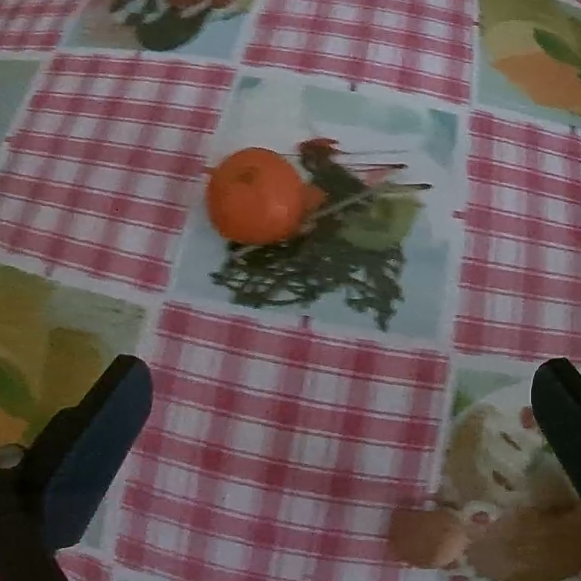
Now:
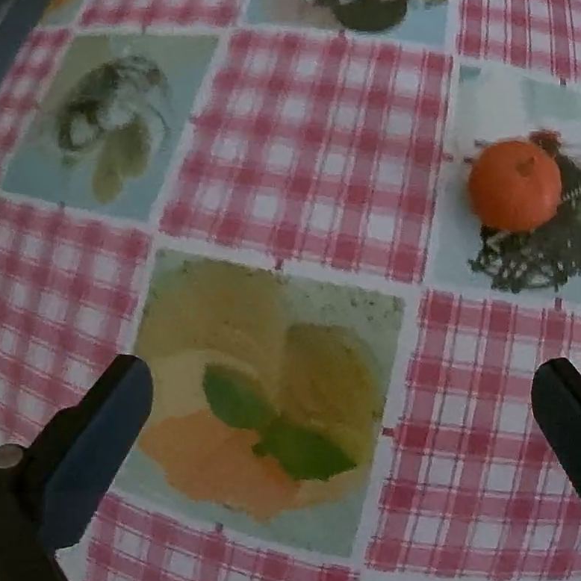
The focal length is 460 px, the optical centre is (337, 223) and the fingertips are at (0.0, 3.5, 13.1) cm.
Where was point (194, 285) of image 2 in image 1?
out of view
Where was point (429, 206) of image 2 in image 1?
[181, 218]
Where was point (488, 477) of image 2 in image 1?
[225, 494]
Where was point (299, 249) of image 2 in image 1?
[67, 258]
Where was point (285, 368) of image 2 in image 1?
[47, 365]
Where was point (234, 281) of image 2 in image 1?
[16, 286]
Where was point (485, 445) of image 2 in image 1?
[220, 461]
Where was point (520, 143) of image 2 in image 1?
[257, 150]
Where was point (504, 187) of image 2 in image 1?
[224, 197]
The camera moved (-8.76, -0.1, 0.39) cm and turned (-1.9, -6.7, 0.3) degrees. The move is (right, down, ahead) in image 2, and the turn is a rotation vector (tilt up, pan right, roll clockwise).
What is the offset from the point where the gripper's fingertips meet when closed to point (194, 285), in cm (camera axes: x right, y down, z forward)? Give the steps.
Match in image 1: out of view, so can't triangulate
Depth by eye ≈ 19.5 cm
Right of the camera ≈ -6.3 cm
Down from the camera ≈ 2.7 cm
Offset = (right, down, depth) − fingertips = (-6.3, 2.7, 19.5) − (0.0, 3.5, 13.1) = (-6.3, -0.8, 6.4) cm
Would the fingertips close on that exact spot? no
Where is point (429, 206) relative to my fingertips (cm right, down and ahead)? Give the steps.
Match in image 1: (181, 218)
Lens distortion: small
Corrected for the turn = (181, 218) rotated by (1.9, 6.7, -0.3) degrees = (239, 204)
Parallax in x = 239 − 429 = -190 px
Pixels from centre = 239 − 337 = -98 px
Depth = (focal length × move right − pixels from centre × move ahead) ÷ parallax = (460 × (-8.76) − (-98) × 0.39) ÷ (-190) = (-4029.6 − (-38.22)) ÷ (-190) = -3991.38 ÷ (-190) = 21.0 cm
Right of the camera = (x − centre x) × depth ÷ focal length = (429 − 337) × 21.0 ÷ 460 = 4.2 cm
Down from the camera = (y − centre y) × depth ÷ focal length = (206 − 223) × 21.0 ÷ 460 = -0.8 cm
Offset = (right, down, depth) − fingertips = (4.2, -0.8, 21.0) − (0.0, 3.5, 13.1) = (4.2, -4.3, 7.9) cm
Would the fingertips close on that exact spot? no
